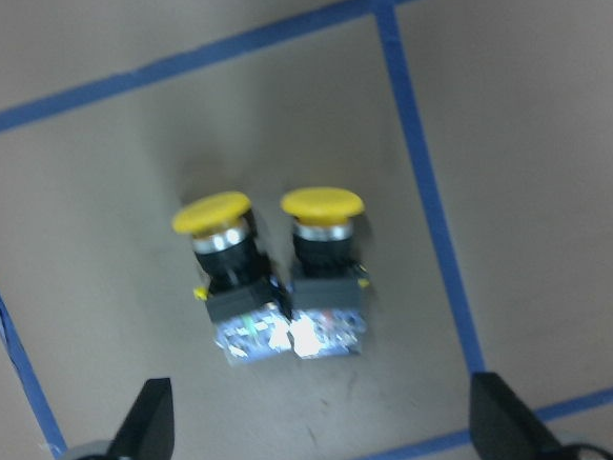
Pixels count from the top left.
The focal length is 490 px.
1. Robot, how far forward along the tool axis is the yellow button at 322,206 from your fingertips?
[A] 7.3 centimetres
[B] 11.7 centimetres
[A]
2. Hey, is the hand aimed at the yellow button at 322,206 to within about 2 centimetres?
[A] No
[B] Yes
[A]
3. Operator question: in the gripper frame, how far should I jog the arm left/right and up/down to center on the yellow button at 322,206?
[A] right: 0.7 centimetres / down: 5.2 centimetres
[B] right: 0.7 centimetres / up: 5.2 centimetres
[B]
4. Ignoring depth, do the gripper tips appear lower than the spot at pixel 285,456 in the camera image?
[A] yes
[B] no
[B]
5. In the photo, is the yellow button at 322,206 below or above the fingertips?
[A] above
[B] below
[A]
